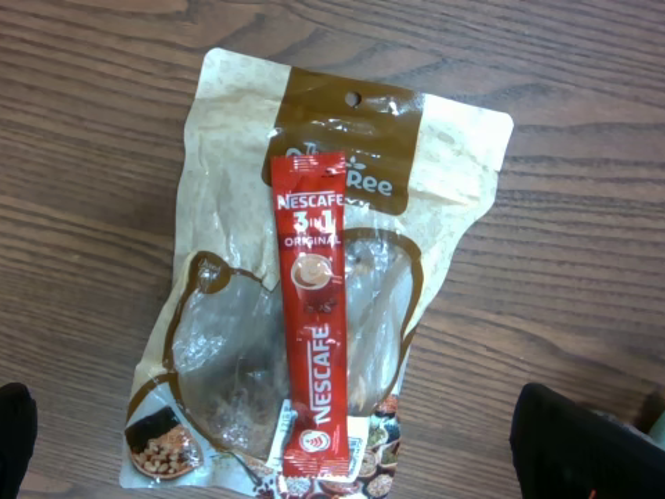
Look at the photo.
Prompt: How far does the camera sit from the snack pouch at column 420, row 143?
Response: 217 millimetres

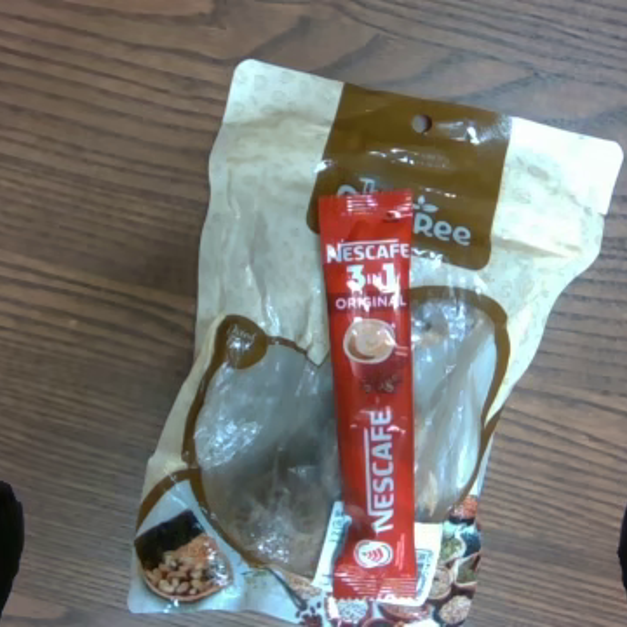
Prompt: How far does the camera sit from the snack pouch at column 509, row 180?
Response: 217 millimetres

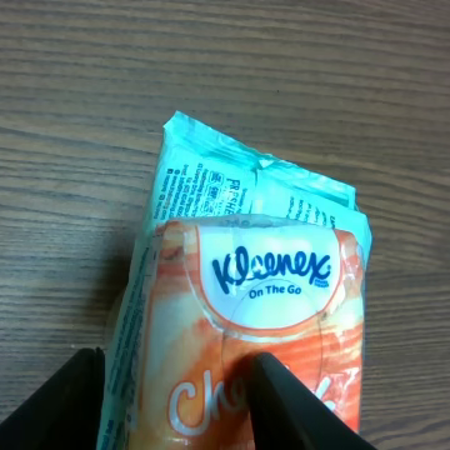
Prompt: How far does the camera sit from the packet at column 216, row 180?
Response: 123 millimetres

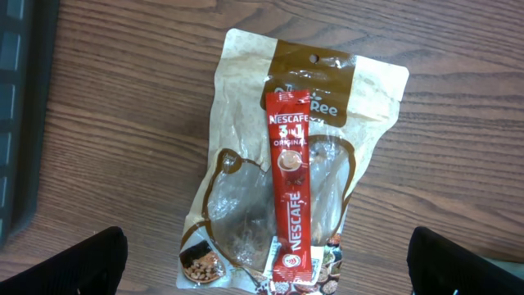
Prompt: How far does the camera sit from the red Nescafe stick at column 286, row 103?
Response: 201 millimetres

